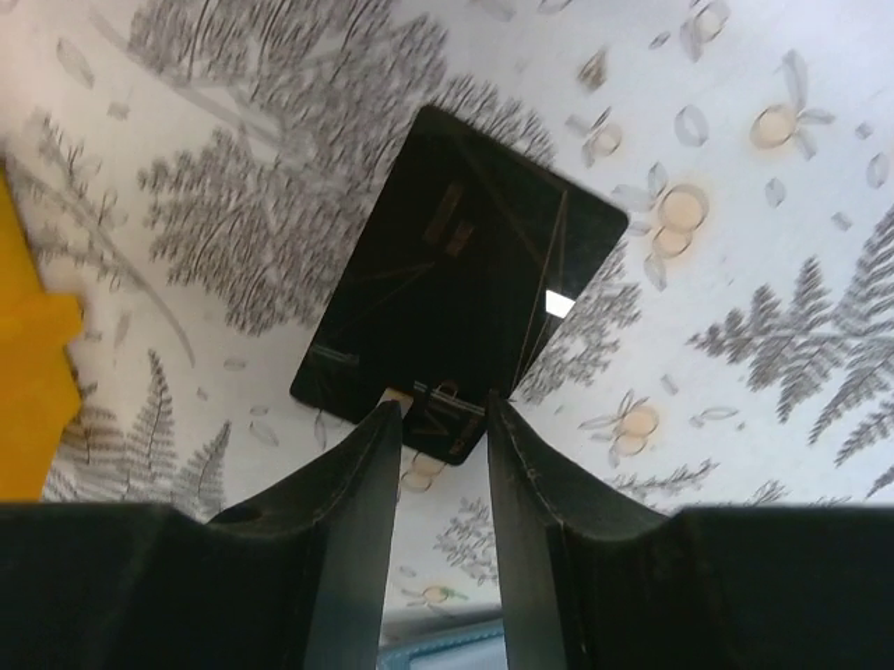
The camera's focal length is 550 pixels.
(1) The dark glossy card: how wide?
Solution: About 5 cm.
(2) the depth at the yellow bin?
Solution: About 13 cm.
